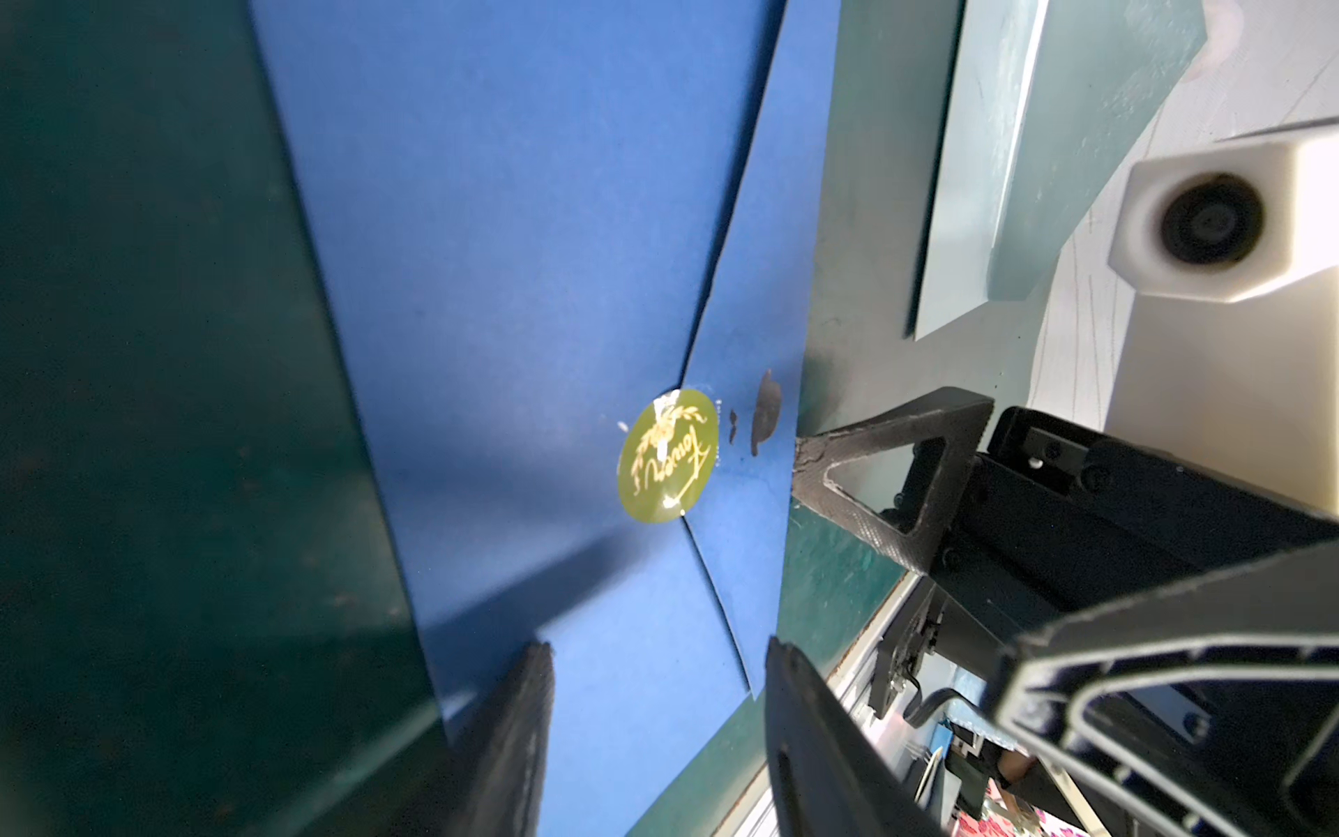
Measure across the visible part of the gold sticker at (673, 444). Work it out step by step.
Actual size: about 3.1 cm
Edge pixels: (645, 522), (693, 390)
Size in the image = sqrt((693 - 645)^2 + (522 - 390)^2) = 140 px
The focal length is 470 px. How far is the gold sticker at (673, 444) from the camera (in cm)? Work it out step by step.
Distance from the camera = focal length * actual size / size in the image = 470 * 3.1 / 140 = 10.4 cm
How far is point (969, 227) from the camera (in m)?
0.223
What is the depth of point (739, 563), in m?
0.145
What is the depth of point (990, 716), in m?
0.097
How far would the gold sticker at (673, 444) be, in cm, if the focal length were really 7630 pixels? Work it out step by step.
Distance from the camera = focal length * actual size / size in the image = 7630 * 3.1 / 140 = 168.9 cm
